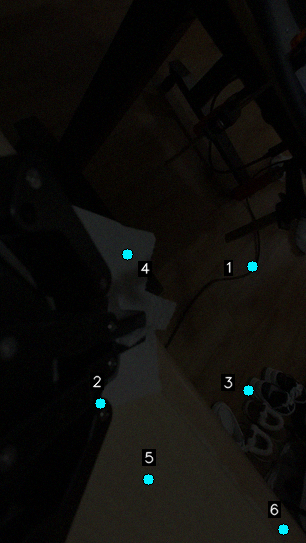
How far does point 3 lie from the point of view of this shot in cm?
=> Point 3 sits about 124.7 centimetres away.
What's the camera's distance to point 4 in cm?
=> Its depth is about 17.8 centimetres.
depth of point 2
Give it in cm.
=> The depth is 12.1 centimetres.
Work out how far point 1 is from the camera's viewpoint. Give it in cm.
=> About 144.2 centimetres.
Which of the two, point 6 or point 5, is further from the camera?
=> Point 6 is more distant.
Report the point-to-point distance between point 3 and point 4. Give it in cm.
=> 123.7 centimetres
